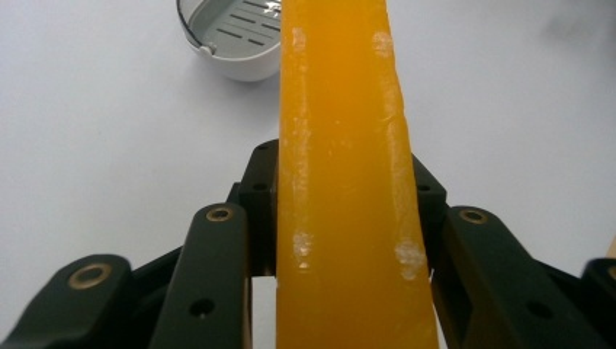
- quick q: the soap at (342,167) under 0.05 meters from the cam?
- no
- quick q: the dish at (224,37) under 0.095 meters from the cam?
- no
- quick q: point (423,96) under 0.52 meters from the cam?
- yes
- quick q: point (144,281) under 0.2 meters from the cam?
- yes
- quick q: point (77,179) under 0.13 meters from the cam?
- no
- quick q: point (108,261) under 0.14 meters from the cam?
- yes
